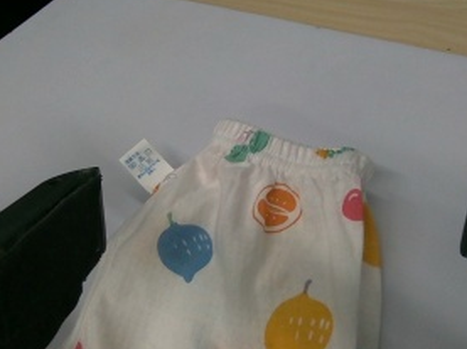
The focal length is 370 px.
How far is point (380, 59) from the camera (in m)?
0.255
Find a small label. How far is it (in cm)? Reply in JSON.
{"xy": [142, 161], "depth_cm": 22.9}
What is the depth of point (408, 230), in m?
0.177
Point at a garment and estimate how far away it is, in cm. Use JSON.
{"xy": [235, 265], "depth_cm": 18.0}
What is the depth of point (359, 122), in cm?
22.6
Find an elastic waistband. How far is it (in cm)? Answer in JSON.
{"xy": [252, 145], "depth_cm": 20.1}
